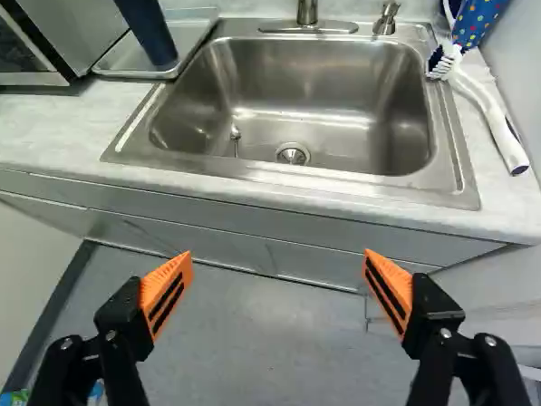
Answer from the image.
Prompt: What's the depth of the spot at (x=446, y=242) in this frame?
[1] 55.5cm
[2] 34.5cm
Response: 2

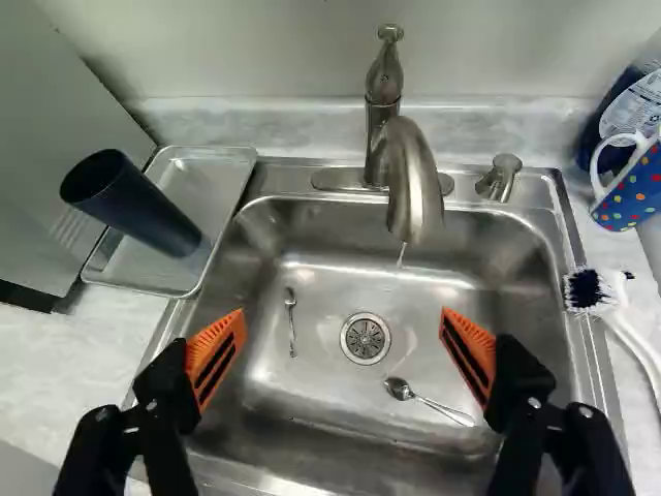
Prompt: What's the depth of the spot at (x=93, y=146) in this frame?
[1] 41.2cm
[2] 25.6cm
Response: 1

